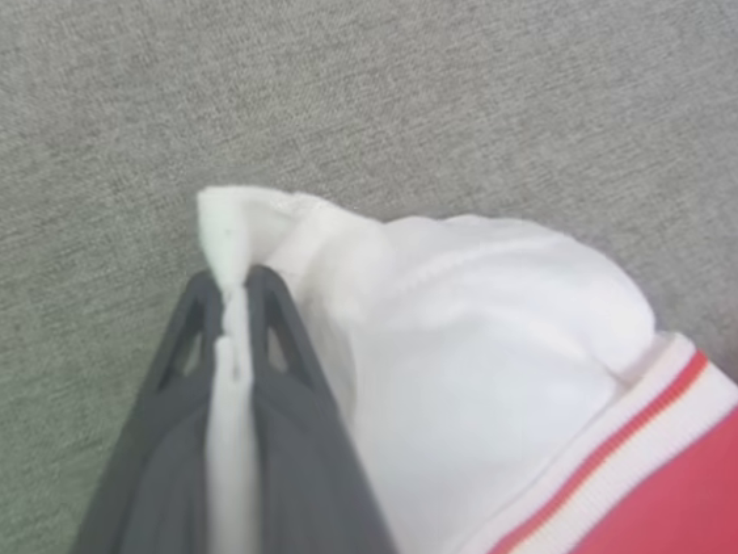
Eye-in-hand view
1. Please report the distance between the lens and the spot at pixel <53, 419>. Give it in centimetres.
12.3 centimetres
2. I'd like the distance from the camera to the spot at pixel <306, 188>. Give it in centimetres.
14.7 centimetres
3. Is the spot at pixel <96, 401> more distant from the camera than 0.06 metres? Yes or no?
yes
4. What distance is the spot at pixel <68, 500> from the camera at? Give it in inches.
4.8 inches
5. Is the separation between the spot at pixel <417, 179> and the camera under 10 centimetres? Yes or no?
no
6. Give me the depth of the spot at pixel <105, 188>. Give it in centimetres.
13.4 centimetres
